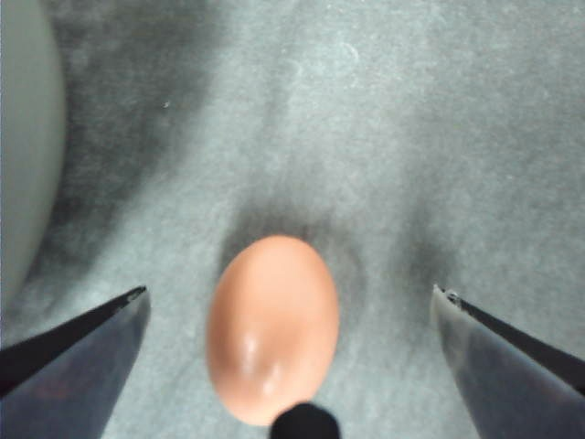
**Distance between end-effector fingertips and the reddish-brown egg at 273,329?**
0.6 inches

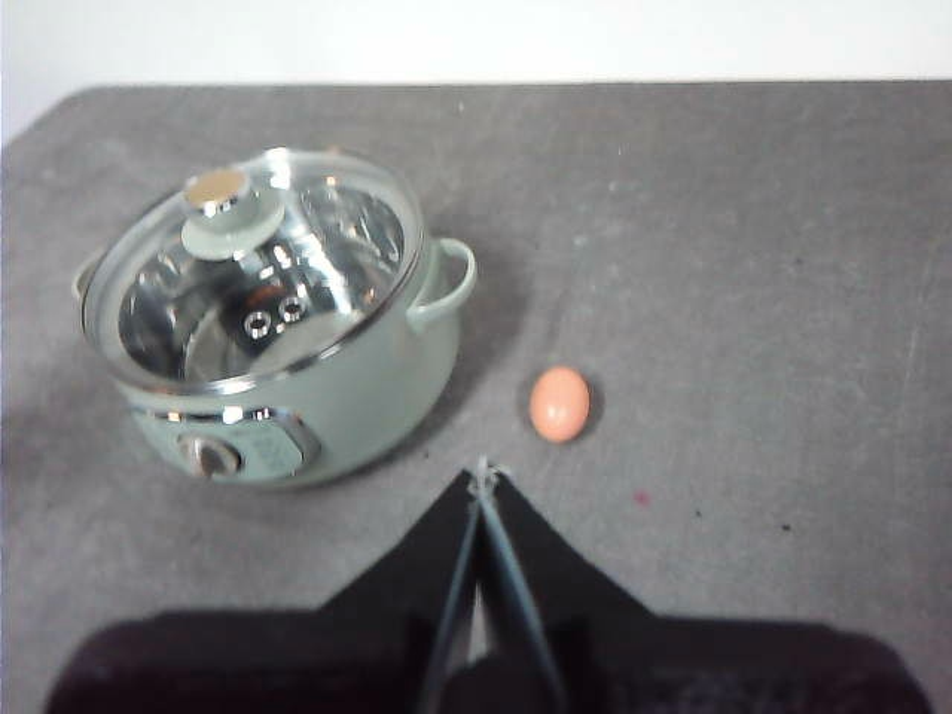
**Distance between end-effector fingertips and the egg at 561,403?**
13.3 inches

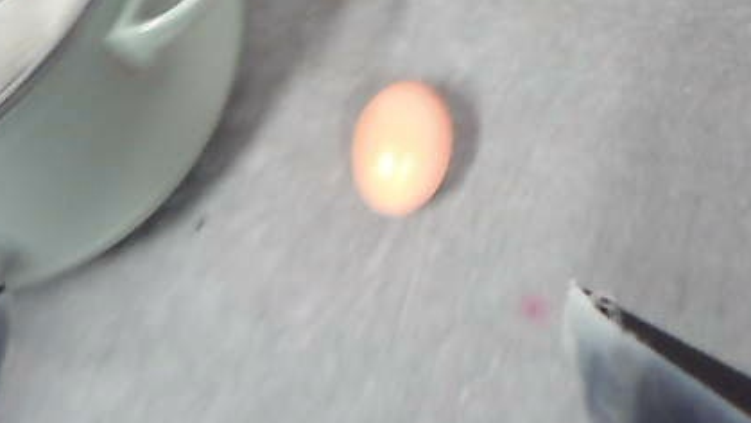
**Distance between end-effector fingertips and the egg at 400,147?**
8.3 inches

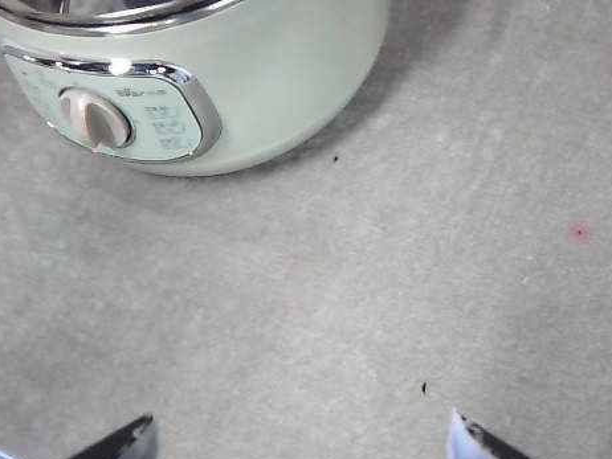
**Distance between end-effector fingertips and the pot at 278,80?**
9.7 inches

